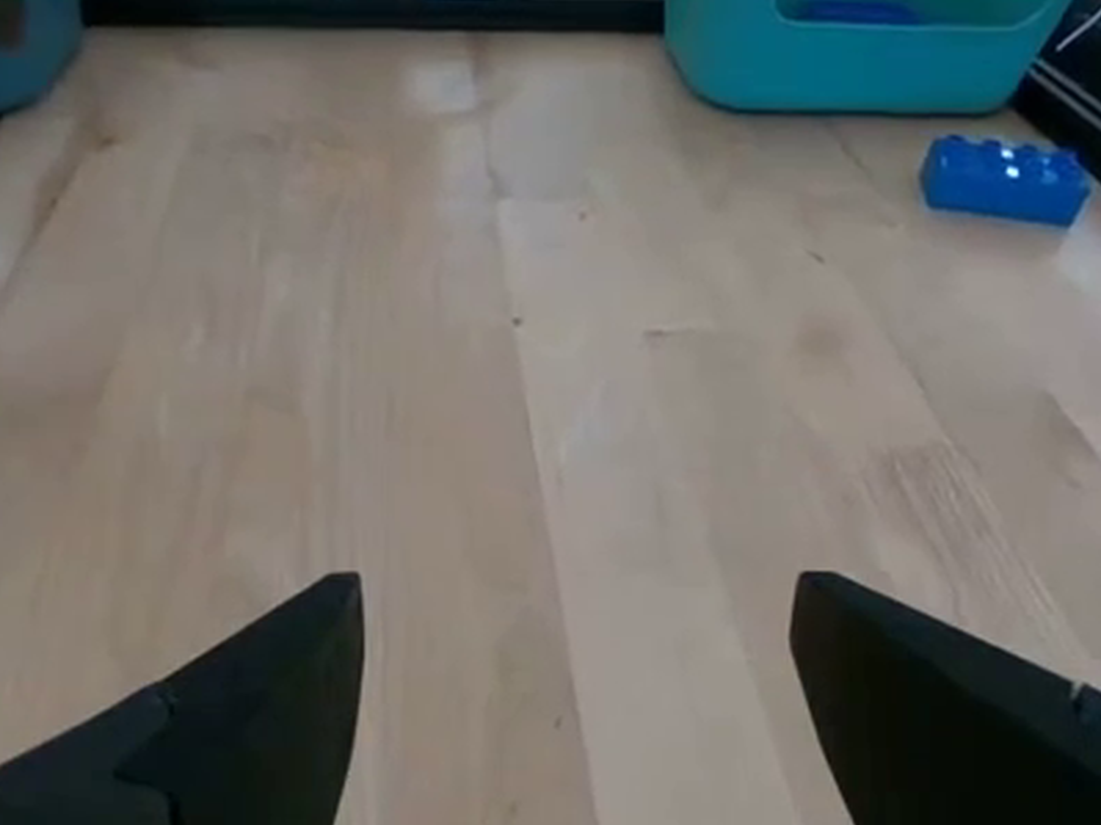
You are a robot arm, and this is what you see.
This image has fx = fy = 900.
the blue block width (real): 3.4 centimeters
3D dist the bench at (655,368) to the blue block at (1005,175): 20.7 centimeters
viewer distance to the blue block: 38.6 centimeters
